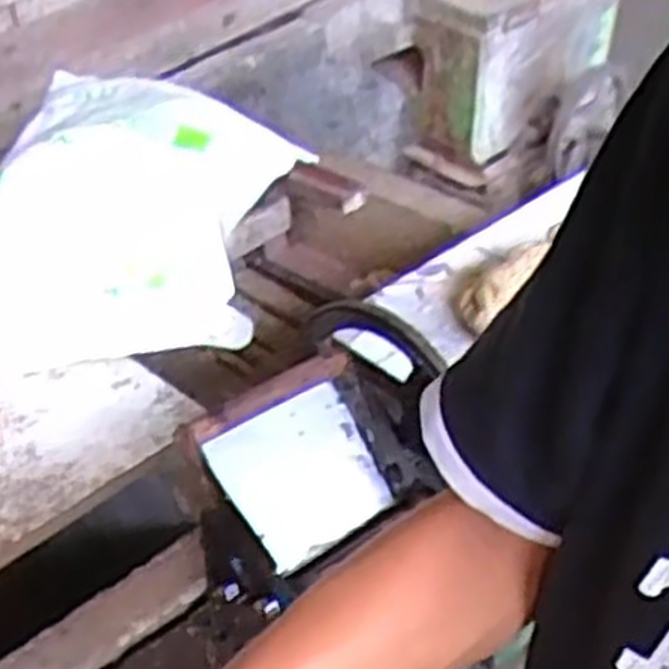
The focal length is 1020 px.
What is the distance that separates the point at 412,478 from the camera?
0.909 metres

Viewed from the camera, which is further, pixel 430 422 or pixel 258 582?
pixel 258 582

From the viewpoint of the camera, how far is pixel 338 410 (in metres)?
0.927

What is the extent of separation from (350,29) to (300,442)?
169.2 cm

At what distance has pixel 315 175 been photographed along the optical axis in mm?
1670

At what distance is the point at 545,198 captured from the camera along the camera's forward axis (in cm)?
123.4

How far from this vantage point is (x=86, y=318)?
4.531 ft

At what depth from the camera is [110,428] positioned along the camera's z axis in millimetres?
1296

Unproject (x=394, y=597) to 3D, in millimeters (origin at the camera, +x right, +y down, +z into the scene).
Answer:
(27, 118, 450)

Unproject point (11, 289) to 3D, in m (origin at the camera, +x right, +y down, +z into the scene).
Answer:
(-0.436, -0.059, 1.370)

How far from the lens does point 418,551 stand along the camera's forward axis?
0.457 m

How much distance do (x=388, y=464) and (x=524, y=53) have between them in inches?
35.76

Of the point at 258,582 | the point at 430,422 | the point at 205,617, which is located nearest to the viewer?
the point at 430,422

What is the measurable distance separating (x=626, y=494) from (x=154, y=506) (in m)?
0.974

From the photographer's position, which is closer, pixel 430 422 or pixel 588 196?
pixel 588 196

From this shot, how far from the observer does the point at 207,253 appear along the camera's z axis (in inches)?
59.18

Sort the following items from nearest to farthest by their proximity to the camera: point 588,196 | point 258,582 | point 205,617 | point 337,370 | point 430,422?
point 588,196, point 430,422, point 258,582, point 337,370, point 205,617

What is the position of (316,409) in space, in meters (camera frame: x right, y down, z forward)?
(-0.017, 0.069, 0.918)

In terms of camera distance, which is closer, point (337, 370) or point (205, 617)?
point (337, 370)

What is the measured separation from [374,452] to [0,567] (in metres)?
0.510

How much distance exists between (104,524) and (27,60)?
39.66 inches

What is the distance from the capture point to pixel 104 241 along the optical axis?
1.428 meters

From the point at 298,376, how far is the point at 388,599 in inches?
17.64
